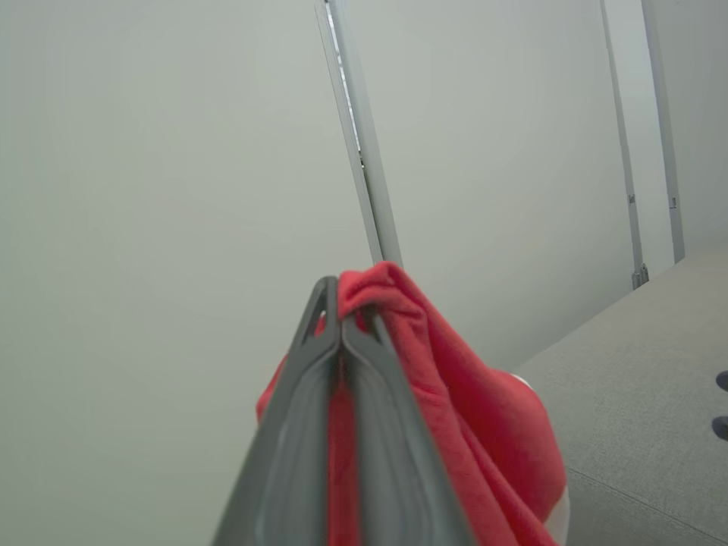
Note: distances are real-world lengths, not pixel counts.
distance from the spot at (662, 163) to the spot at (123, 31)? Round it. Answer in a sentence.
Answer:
The 3D distance between the spot at (662, 163) and the spot at (123, 31) comes to 154 centimeters.
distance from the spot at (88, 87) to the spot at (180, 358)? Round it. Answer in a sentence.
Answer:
The 3D distance between the spot at (88, 87) and the spot at (180, 358) comes to 43 centimeters.
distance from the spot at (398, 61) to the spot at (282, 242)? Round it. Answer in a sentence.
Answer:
The 3D distance between the spot at (398, 61) and the spot at (282, 242) comes to 47 centimeters.
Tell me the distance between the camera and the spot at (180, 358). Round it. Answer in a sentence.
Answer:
Seen from the camera, the spot at (180, 358) lies at a depth of 60 centimeters.
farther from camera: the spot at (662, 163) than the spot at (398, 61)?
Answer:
Yes.
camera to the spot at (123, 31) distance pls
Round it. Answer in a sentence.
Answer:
The spot at (123, 31) sits 52 centimeters from the camera.
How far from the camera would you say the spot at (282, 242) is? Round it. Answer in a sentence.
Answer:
From where the picture was taken, the spot at (282, 242) is about 68 centimeters away.
